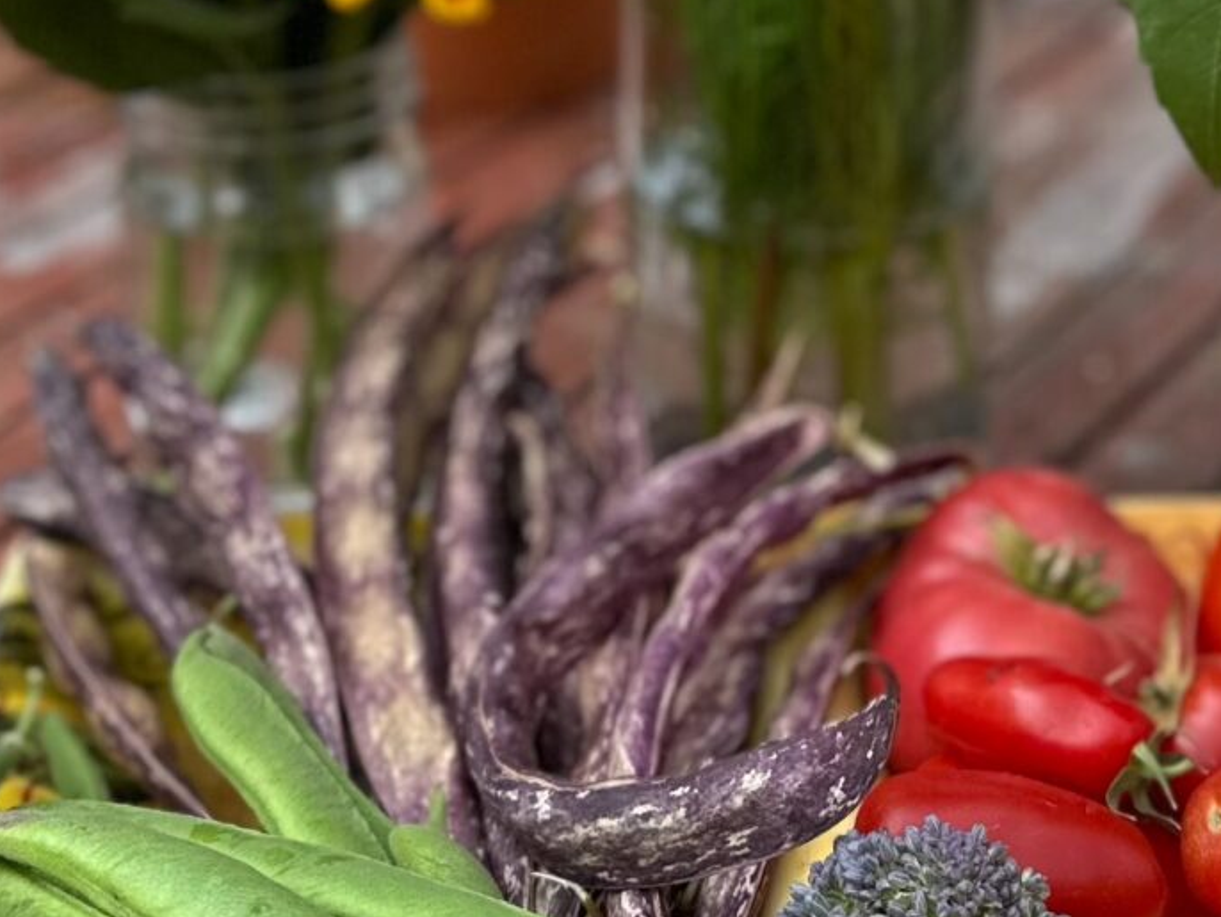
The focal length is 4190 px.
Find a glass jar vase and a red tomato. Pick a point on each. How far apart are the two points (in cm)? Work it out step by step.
Glass jar vase: pixel (808, 50), depth ≈ 85.3 cm
Red tomato: pixel (1022, 592), depth ≈ 77.2 cm
Offset across the image ≈ 10.4 cm
Depth offset = 85.3 − 77.2 = 8.1 cm
Total distance = √(offset across the image² + depth offset²) = √(10.4² + 8.1²) = 13.2 cm
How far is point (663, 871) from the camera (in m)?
0.70
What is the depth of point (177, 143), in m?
0.89
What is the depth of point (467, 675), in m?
0.76
